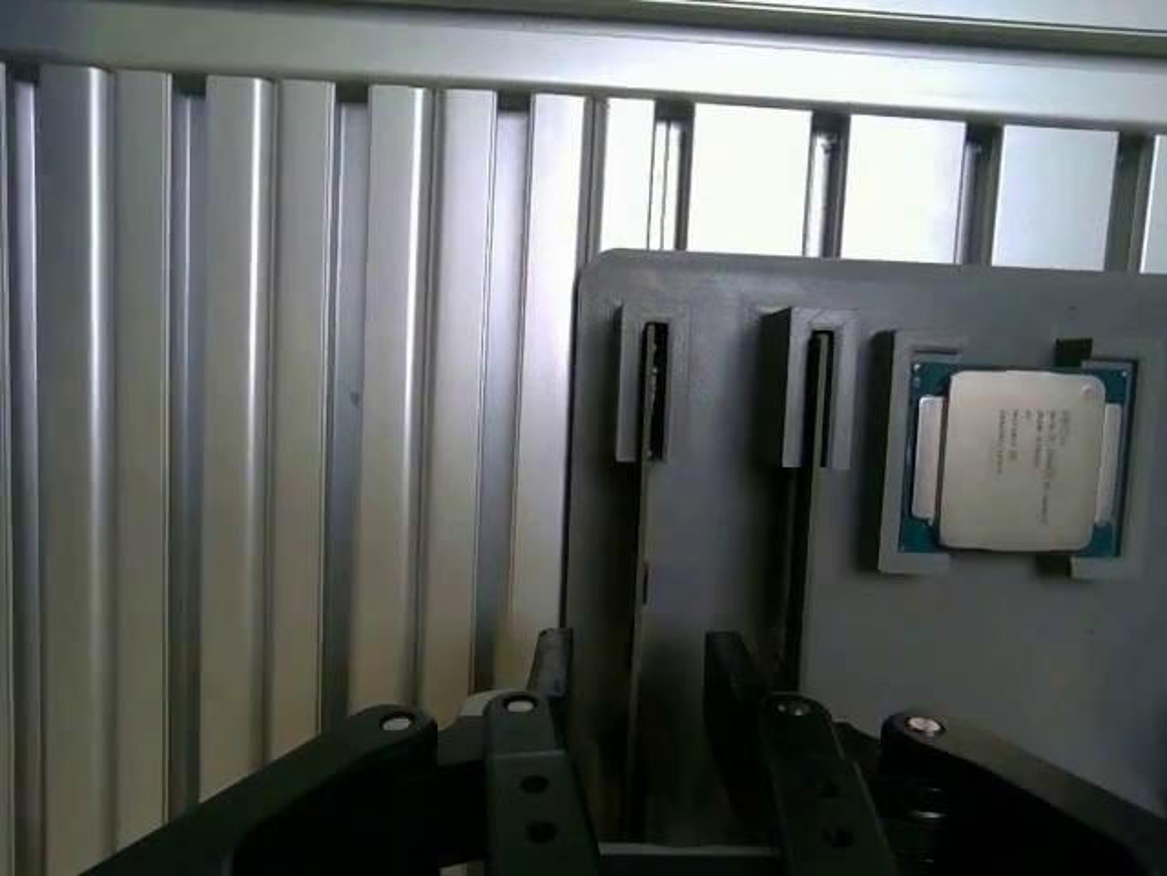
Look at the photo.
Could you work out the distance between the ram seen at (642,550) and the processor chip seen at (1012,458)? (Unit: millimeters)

88 millimeters

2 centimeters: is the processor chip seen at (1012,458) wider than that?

Yes

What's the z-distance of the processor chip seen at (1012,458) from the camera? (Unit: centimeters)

17 centimeters

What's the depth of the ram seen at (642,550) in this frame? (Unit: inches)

7 inches

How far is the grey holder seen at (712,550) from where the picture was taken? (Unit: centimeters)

18 centimeters

